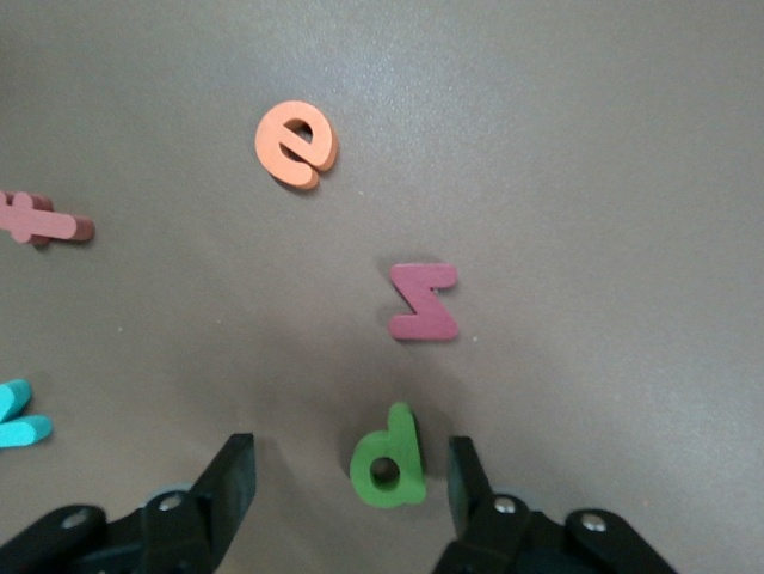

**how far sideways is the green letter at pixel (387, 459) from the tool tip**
Right 1.2cm

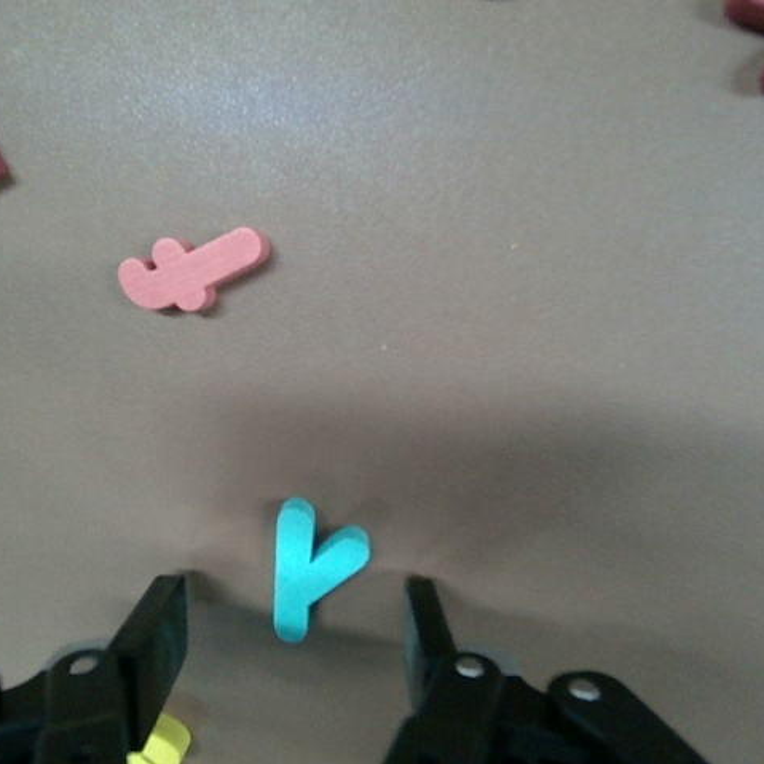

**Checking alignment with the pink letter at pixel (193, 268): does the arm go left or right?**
Left

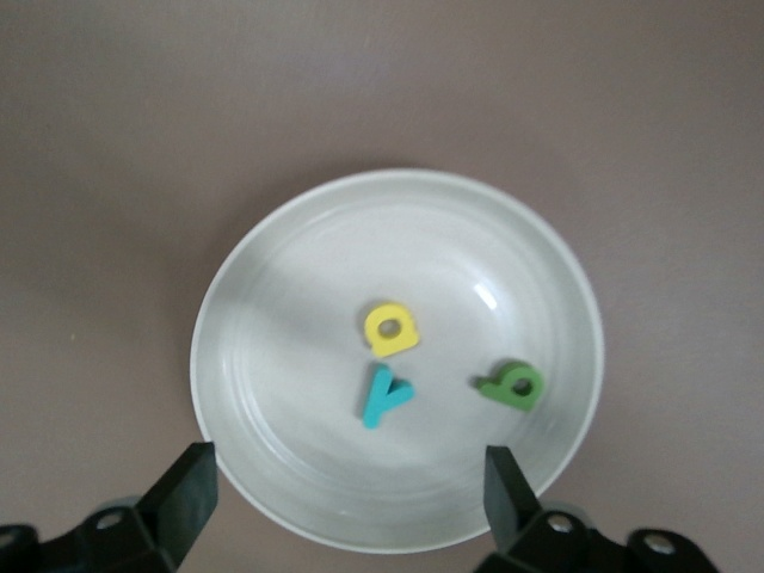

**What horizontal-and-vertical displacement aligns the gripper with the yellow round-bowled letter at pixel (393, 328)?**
Right 1.6cm / up 3.1cm

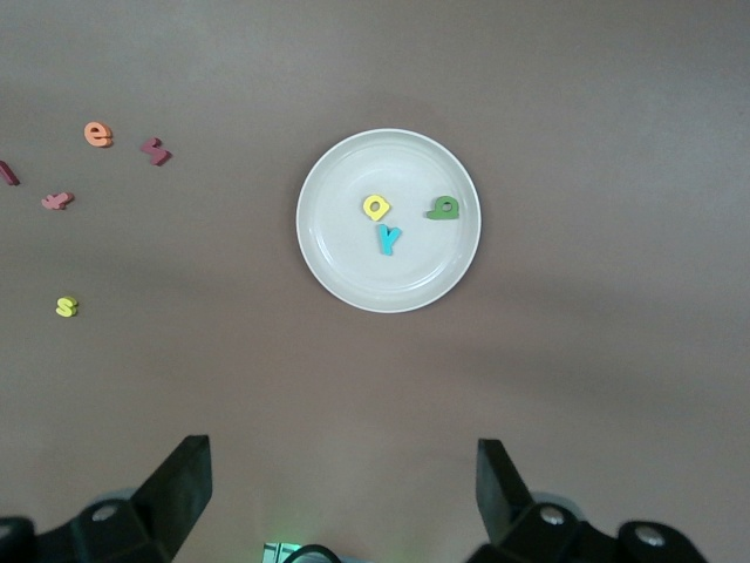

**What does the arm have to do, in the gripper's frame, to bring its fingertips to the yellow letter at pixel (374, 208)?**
Right 1.0cm / up 10.3cm / forward 35.3cm

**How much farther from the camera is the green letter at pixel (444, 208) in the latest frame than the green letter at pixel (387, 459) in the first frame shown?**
33.6cm

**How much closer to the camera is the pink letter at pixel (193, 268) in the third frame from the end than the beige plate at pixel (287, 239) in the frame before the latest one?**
7.3cm

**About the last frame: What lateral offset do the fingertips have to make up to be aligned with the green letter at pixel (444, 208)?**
Right 8.7cm

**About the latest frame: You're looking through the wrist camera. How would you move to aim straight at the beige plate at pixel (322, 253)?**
Left 4.8cm / up 5.2cm

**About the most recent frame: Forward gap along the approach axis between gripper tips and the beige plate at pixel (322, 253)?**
36.0cm

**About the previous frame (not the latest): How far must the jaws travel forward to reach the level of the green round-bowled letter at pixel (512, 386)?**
8.1cm

